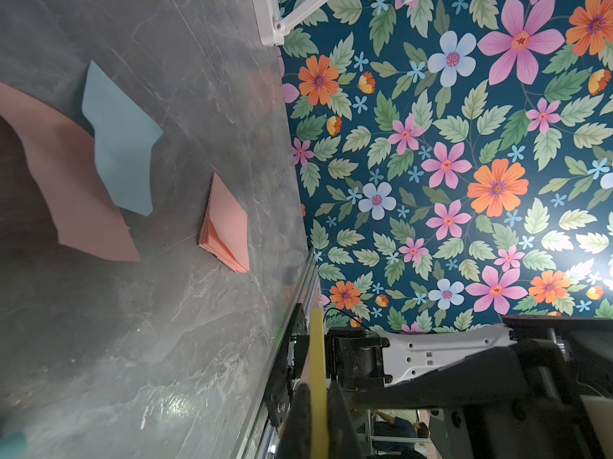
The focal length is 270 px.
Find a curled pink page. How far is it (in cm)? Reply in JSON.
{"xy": [88, 218], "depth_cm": 14.8}
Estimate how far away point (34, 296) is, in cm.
12.2
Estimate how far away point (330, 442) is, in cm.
6.8
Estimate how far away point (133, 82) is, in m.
0.184
